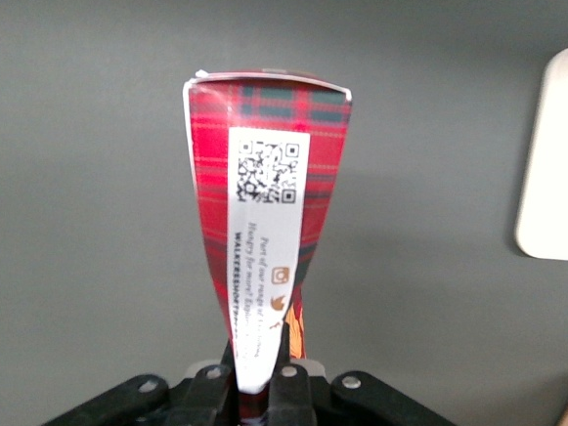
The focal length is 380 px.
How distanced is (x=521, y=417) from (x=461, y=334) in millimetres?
167

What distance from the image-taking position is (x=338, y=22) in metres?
0.453

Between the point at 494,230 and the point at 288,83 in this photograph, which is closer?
the point at 288,83

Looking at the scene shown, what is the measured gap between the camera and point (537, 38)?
461 millimetres

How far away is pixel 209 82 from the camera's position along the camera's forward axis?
96 mm

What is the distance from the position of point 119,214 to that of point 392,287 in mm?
372

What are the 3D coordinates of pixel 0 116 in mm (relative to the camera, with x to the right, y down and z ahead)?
(-345, -117, 461)

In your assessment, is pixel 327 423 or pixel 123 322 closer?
pixel 327 423

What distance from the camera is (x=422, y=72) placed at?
46.5 centimetres

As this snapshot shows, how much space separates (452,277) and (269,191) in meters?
0.482

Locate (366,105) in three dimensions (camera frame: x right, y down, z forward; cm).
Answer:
(10.2, -13.4, 47.0)

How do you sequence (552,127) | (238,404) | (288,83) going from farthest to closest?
1. (552,127)
2. (238,404)
3. (288,83)

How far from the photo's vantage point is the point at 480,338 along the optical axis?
0.527 m

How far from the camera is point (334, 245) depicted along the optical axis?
1.639 ft

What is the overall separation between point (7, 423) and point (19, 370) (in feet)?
0.277

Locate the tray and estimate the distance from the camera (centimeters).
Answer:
(556, 163), 48.5 centimeters

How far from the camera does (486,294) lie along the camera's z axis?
20.31 inches

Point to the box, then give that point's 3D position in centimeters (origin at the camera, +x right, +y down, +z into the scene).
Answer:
[262, 233], at (-0.6, 0.5, 10.1)

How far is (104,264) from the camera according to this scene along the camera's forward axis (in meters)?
0.496
